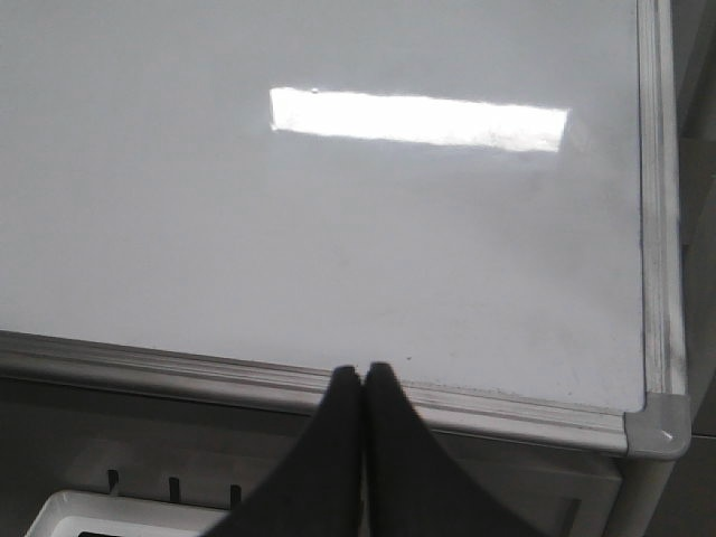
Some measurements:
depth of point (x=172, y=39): 32.4 centimetres
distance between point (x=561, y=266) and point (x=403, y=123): 11.7 centimetres
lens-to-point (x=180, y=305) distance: 28.1 centimetres
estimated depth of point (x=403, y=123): 31.2 centimetres
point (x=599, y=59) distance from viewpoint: 32.1 centimetres
